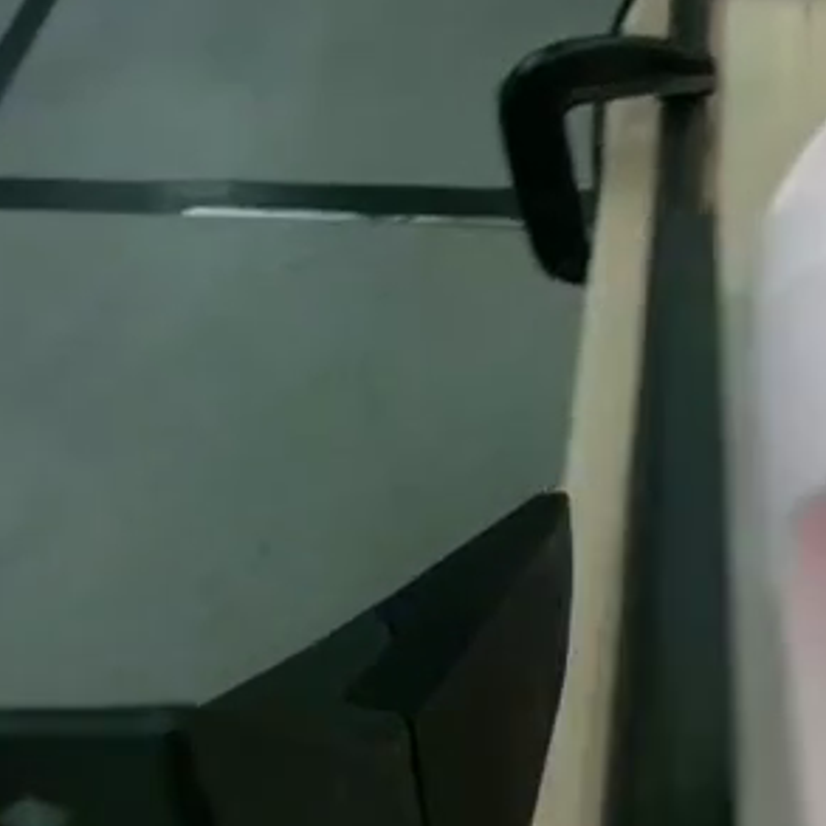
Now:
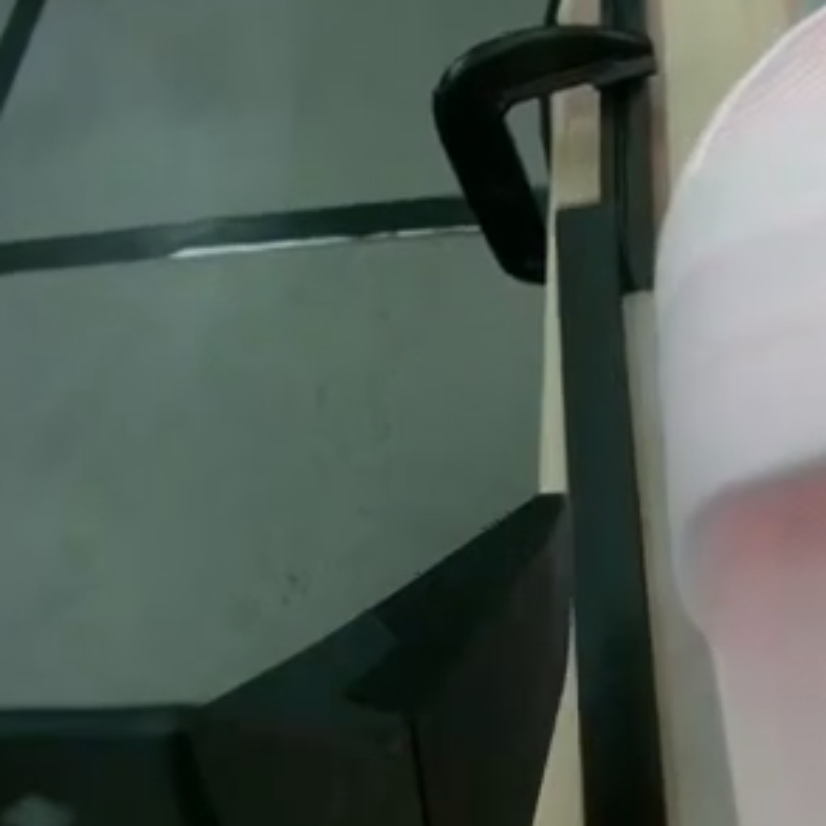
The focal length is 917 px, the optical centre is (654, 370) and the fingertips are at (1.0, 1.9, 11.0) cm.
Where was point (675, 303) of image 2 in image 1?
[764, 315]
